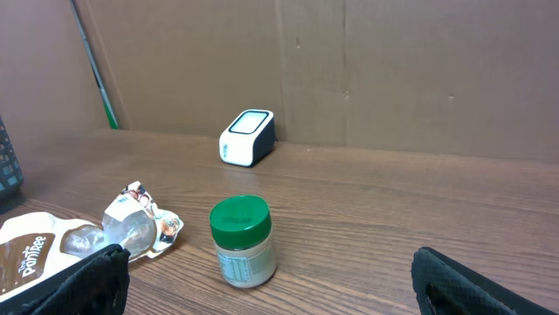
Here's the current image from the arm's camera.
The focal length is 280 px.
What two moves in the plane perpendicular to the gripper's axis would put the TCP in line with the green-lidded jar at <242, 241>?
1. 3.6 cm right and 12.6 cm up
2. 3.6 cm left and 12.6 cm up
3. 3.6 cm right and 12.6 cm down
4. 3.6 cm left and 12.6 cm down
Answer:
4.
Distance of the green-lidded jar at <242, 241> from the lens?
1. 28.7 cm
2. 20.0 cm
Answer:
1.
